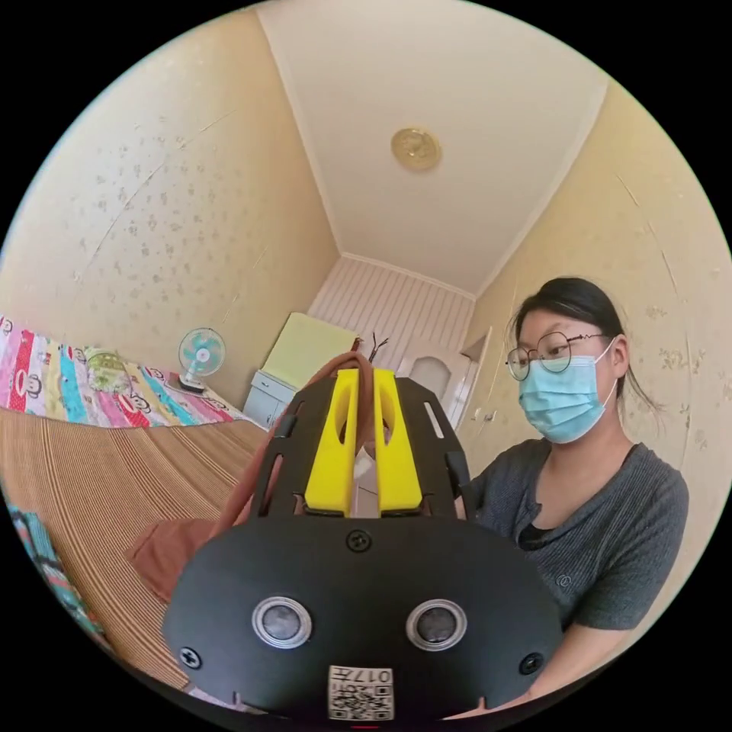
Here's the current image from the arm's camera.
**So which is further, the small fan at (200, 357) or the spot at (354, 306)?**
The spot at (354, 306)

**Find the depth of the cabinet at (271, 396).**
2.55 m

**How far from the camera would you say the spot at (415, 361) is?**
2.96 m

**Give me the depth of the spot at (296, 316).**
2.85 m

**Work out how far the spot at (213, 239) is from the camera's viewpoint.**
1.31 m

**What's the z-distance of the spot at (215, 488) from the camera?**
0.70 m

